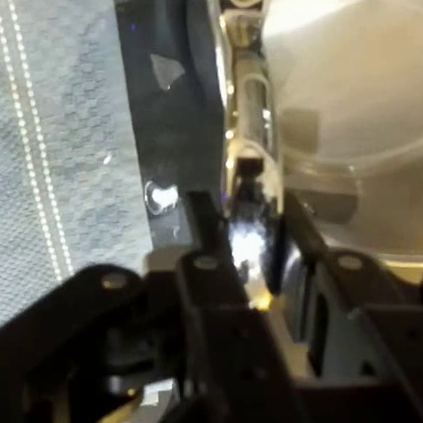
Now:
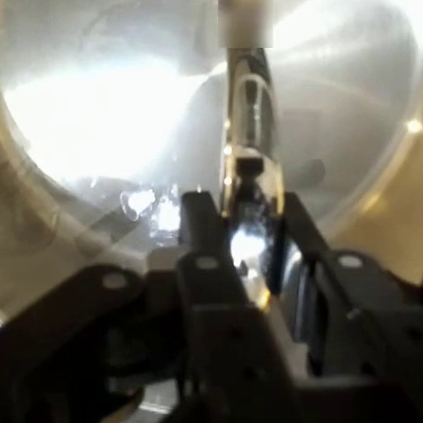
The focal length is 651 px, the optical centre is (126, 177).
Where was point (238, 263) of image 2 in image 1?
moved
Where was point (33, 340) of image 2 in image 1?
on the gripper
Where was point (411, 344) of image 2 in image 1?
on the gripper
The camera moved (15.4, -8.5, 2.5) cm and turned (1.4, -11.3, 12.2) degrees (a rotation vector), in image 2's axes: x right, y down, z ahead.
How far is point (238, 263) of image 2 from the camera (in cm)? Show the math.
Same point in image 1: it moved, so can't triangulate
Estimated depth ~ 16.0 cm
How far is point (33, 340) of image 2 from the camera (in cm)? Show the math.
Same point in image 1: it moves with the camera, so can't triangulate
Estimated depth ~ 10.3 cm
